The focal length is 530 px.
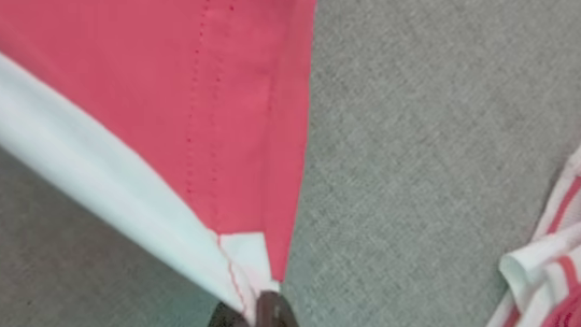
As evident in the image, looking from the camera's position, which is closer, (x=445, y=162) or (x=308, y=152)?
(x=308, y=152)

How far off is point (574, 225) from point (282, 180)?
10.1 cm

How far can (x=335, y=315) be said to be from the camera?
0.143 m

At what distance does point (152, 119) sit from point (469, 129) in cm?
10.2

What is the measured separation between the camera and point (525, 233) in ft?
0.594

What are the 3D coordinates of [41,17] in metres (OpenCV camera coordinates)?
(-0.058, -0.034, 0.126)

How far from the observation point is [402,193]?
0.161m

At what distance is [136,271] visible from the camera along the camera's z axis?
4.82 inches

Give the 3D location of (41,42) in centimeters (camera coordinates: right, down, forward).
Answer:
(-5.8, -2.8, 12.5)

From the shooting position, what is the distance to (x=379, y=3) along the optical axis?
0.565 feet

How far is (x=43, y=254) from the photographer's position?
115mm

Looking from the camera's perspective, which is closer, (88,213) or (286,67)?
(88,213)

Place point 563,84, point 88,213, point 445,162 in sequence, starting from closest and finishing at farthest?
1. point 88,213
2. point 445,162
3. point 563,84

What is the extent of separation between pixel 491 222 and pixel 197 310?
0.101 meters

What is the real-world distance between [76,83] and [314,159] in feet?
0.210

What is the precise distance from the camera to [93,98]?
127 millimetres

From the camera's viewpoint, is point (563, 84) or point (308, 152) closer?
point (308, 152)

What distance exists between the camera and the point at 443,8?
0.607ft

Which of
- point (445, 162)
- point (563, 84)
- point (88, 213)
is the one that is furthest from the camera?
point (563, 84)

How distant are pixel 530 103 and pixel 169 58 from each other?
4.97 inches

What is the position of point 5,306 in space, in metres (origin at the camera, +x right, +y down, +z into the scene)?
(-0.063, 0.031, 0.110)

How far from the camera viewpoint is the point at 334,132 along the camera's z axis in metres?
0.155

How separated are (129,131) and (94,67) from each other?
1.8cm
